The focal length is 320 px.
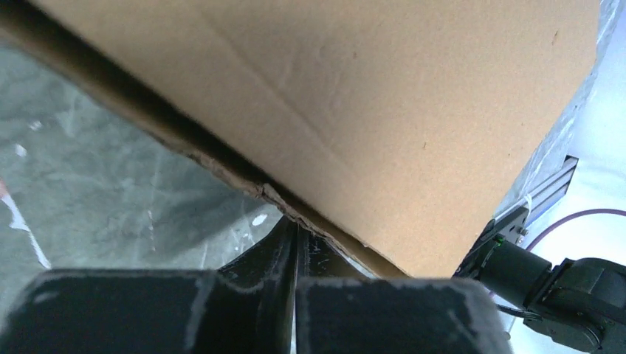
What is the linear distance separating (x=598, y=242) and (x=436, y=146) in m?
0.607

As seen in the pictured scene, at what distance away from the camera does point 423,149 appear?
0.129 metres

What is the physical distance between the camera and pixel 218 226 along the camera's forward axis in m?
0.151

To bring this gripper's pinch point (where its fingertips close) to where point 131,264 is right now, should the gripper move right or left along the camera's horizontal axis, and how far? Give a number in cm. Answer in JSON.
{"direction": "left", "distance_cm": 7.0}

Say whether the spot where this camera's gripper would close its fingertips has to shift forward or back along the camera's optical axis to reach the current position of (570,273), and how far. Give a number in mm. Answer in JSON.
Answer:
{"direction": "forward", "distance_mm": 168}

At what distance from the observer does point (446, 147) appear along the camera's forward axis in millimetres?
137

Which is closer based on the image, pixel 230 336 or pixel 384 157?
pixel 230 336

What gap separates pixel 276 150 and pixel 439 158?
3.04 inches

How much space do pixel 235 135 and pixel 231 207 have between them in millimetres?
69

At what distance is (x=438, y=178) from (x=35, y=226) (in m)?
0.156

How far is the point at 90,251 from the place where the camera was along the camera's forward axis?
0.121 metres

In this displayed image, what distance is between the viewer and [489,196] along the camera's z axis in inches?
7.05

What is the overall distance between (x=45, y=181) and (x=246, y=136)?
71 mm

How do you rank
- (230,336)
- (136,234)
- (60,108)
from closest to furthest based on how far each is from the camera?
(230,336) → (60,108) → (136,234)

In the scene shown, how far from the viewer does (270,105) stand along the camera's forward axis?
0.091 metres

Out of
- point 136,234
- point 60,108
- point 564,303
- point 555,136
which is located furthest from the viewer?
point 555,136

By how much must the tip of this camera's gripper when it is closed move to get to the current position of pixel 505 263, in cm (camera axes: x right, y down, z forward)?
(22.3, 7.8, 20.5)

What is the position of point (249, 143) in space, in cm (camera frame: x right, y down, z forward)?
(-1.8, -1.0, 9.3)

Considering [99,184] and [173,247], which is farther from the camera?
[173,247]

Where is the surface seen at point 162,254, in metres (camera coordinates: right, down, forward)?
(-0.066, 0.033, 0.139)

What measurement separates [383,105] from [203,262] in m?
0.110

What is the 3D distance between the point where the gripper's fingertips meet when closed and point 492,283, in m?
0.318

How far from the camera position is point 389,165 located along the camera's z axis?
4.76 inches

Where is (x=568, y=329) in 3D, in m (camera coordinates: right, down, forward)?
(0.238, 0.140, 0.293)

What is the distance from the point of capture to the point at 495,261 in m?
0.361

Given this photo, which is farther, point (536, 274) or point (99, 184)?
point (536, 274)

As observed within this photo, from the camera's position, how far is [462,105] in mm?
134
